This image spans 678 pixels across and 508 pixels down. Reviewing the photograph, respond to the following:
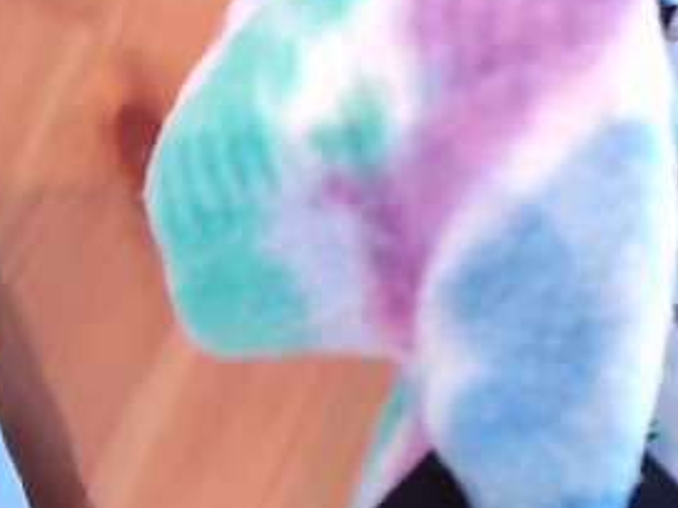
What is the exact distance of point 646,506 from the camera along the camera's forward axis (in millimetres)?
98

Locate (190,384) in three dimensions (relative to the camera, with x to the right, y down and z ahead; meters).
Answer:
(-0.038, 0.034, 0.306)

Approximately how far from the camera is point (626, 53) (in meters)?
0.099

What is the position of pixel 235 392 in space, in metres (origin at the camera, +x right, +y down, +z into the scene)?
(-0.027, 0.036, 0.306)

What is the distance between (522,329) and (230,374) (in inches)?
8.42

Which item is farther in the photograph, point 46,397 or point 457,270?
point 46,397

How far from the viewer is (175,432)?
310mm

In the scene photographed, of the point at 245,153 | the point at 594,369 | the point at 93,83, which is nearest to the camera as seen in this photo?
the point at 594,369

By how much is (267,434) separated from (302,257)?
0.185 m

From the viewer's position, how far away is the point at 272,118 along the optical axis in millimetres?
130

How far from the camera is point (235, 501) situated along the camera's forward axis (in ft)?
1.033

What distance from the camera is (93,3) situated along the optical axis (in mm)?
280

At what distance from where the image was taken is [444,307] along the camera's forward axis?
0.104 m

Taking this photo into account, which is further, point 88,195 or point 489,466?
point 88,195

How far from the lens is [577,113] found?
3.92 inches

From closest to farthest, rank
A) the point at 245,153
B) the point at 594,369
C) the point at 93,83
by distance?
the point at 594,369, the point at 245,153, the point at 93,83

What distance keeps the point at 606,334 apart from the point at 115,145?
0.701ft

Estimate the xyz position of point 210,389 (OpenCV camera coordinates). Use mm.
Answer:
(-33, 35, 306)

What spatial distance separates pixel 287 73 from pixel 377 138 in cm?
1.8

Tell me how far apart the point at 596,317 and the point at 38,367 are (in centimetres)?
23.6

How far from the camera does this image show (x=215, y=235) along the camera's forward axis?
0.140 meters
